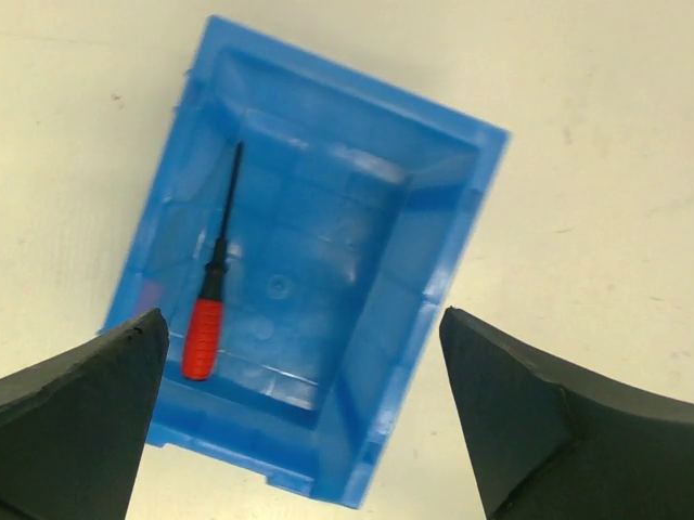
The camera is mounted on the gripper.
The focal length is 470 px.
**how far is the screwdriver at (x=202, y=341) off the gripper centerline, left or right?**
left by 2.8 in

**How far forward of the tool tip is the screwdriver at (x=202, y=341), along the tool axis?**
approximately 3.1 in

